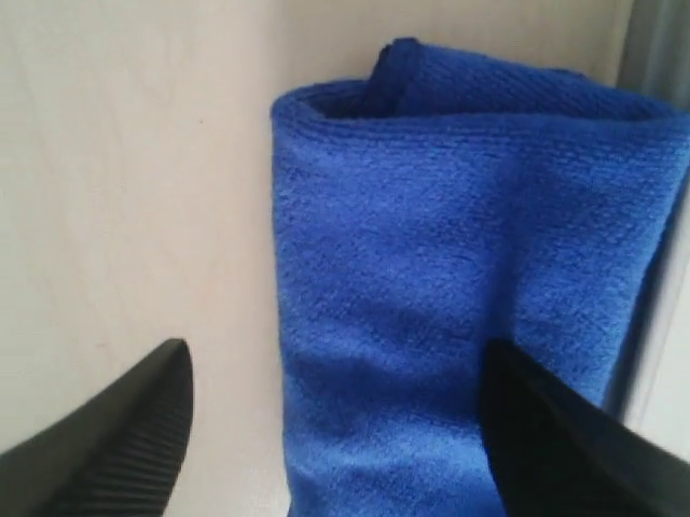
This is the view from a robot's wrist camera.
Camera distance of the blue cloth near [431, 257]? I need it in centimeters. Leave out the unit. 11.4
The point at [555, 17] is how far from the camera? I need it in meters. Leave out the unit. 0.115
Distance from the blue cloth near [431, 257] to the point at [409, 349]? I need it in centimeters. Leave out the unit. 2.5
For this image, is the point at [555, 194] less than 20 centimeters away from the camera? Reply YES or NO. YES
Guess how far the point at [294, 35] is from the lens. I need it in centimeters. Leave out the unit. 12.1
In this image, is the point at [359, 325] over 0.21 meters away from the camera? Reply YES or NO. NO
